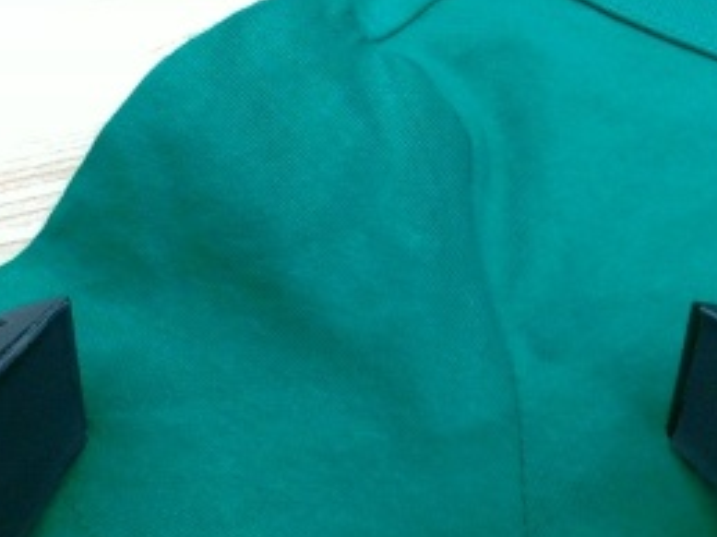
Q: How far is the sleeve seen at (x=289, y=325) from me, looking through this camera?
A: It's about 88 mm away.
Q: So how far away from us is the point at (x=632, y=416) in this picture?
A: That's 88 mm.
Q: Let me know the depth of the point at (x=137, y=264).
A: It's 91 mm away.
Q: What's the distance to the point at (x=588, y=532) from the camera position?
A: Roughly 80 mm.
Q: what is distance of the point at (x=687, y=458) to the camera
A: 84 mm, roughly.
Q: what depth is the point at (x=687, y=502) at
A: 83 mm from the camera.
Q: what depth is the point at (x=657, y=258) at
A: Roughly 100 mm from the viewpoint.
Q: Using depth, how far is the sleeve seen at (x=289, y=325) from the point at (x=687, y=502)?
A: It comes to 59 mm.
